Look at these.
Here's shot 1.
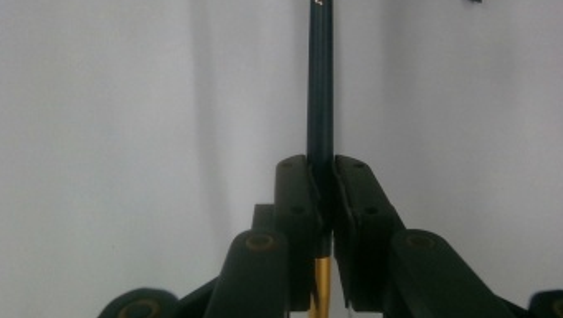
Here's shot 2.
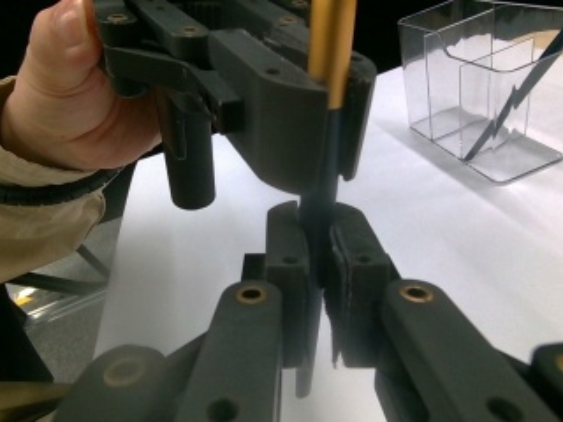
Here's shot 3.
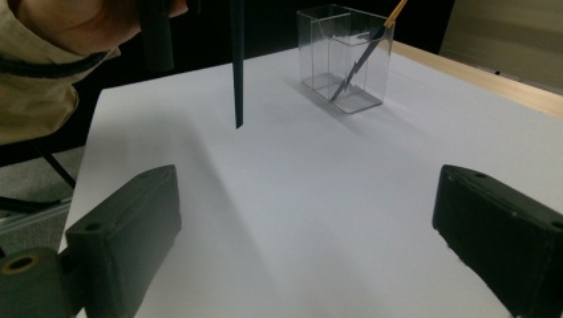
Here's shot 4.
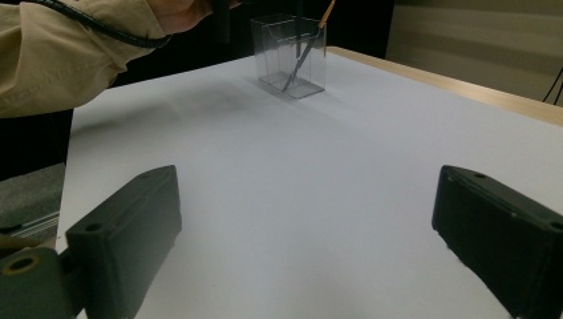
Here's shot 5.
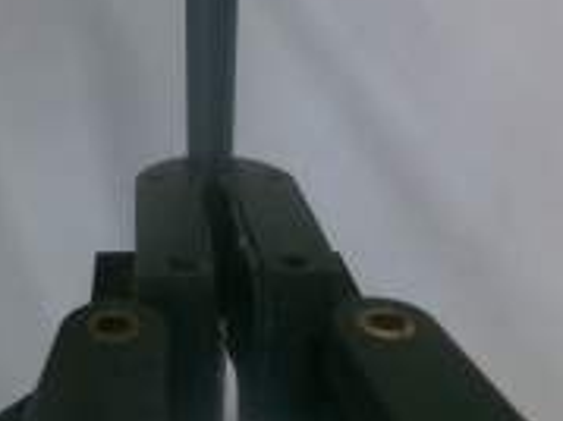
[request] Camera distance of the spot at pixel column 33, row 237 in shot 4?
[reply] Maybe 45.4 inches.
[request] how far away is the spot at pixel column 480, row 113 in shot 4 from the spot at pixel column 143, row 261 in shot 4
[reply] I'd say 16.0 inches.
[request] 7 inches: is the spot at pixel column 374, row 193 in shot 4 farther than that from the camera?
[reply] Yes.
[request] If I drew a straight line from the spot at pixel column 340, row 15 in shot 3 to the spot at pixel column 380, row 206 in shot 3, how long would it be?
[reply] Roughly 10.0 inches.
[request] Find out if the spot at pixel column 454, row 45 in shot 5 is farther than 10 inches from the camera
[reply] No.
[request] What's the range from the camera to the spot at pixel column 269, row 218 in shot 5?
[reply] It's about 3.5 inches away.
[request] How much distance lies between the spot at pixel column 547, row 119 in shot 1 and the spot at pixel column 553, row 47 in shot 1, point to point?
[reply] Looks like 1.5 inches.
